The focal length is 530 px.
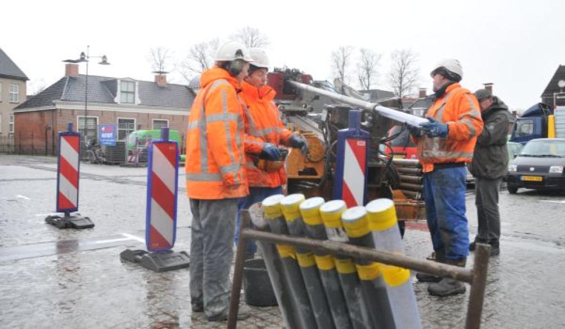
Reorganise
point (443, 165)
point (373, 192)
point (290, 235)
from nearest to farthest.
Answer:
point (290, 235) < point (443, 165) < point (373, 192)

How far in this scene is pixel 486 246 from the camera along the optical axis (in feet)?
6.73

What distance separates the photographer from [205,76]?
411 cm

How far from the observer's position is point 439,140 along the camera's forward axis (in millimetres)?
4914

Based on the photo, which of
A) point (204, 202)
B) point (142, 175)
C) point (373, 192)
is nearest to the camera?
point (204, 202)

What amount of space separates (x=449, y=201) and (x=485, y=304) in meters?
0.96

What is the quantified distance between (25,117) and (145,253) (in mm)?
42724

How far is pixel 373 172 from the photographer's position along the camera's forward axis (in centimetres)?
629

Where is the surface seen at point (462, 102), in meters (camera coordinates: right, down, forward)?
(1.63, -0.56, 4.81)

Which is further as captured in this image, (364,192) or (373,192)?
(373,192)

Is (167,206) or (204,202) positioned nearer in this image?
(204,202)

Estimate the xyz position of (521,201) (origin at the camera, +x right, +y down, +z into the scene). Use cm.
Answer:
(595, 93, 1317)

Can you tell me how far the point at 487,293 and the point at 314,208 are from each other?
315 centimetres

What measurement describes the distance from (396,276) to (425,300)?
2.52 meters

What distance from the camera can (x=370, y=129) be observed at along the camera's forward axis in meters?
6.25

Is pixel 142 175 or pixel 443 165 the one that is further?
pixel 142 175

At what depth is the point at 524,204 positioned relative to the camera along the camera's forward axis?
12430mm

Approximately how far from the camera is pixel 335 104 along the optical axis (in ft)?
22.6

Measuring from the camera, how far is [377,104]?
6.00 meters

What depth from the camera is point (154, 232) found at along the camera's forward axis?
18.4ft

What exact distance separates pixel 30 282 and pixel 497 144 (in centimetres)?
540

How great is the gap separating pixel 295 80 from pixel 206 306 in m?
4.11

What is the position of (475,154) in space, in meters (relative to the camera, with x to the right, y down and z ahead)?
(2.36, -0.12, 6.48)
